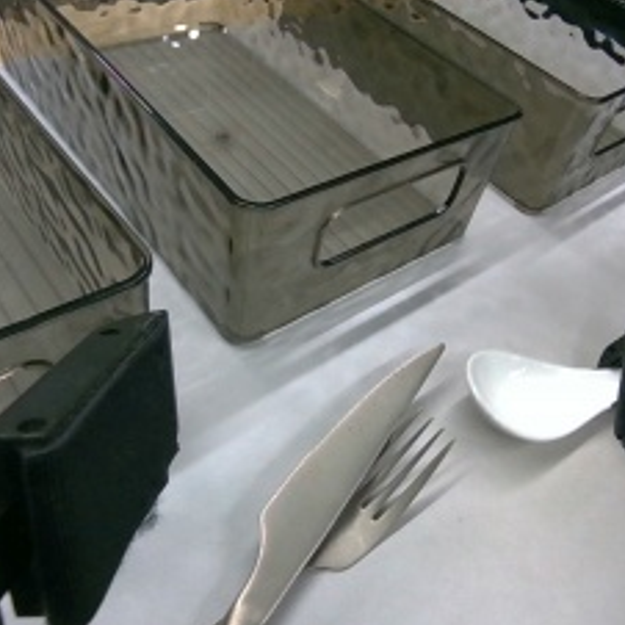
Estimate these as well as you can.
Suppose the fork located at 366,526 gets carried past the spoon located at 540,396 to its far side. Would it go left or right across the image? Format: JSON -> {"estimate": "right"}
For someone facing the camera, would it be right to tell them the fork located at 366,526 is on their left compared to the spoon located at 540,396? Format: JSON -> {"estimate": "no"}
